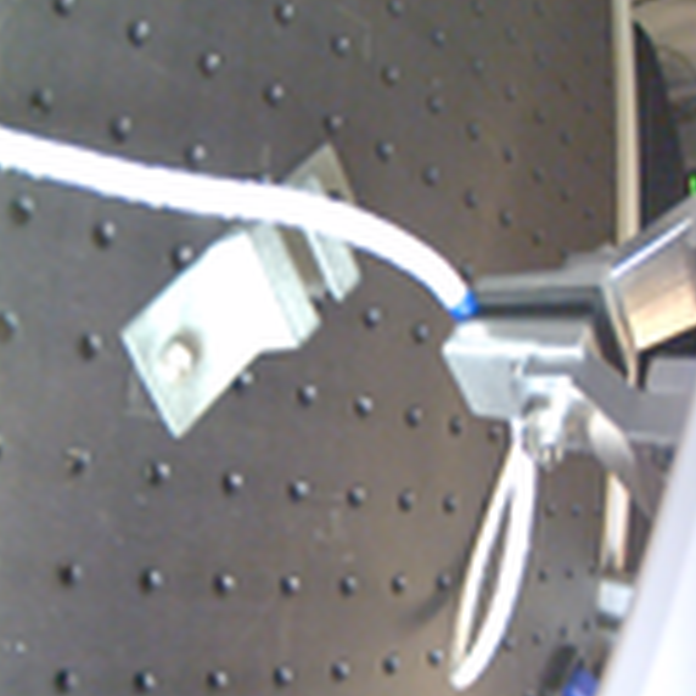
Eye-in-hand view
Tell me the distance from the viewpoint to the spot at <266, 266>.
=> 16.4 cm.
Compute the depth of the spot at <87, 670> in camera coordinates.
=> 15.5 cm.
How far into the scene is the spot at <693, 53>, counting from the camera?
=> 173.9 cm.
In this image, is the spot at <457, 609> over 30 cm away from the camera? Write 1 for yes and 0 for no.
=> 0
Find the distance between the spot at <87, 670> and the spot at <204, 328>.
=> 8.5 cm.
